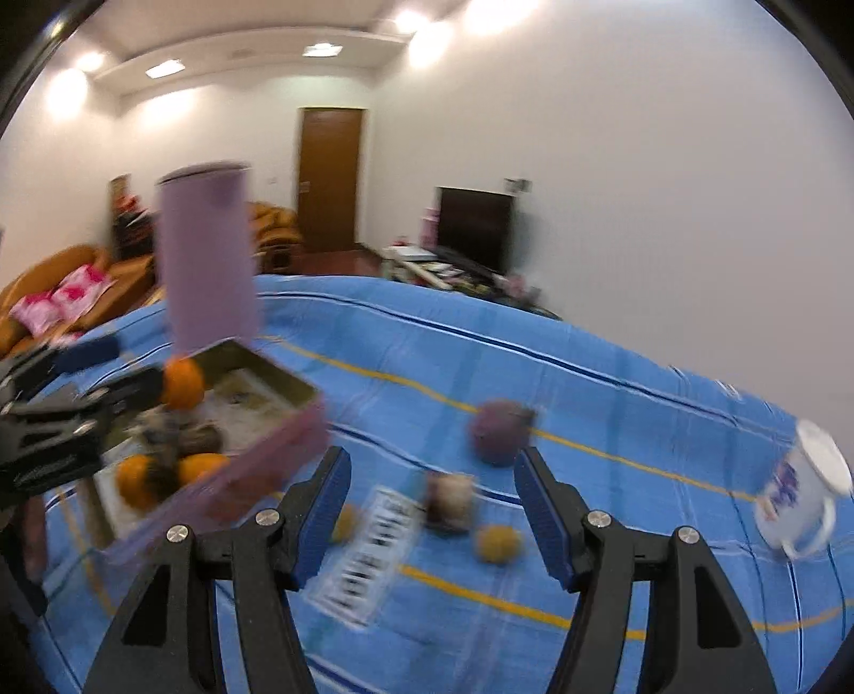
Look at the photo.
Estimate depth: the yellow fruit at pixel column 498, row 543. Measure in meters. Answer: Depth: 0.167 meters.
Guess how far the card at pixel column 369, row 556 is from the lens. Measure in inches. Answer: Roughly 6.6 inches from the viewpoint.
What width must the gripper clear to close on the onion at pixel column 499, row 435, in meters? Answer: Roughly 0.046 meters.
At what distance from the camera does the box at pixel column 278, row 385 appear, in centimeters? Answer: 27.0 centimeters.
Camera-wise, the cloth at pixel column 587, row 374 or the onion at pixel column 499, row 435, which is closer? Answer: I'd say the onion.
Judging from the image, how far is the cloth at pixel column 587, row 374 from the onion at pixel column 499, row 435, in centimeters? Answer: That's roughly 13.5 centimeters.
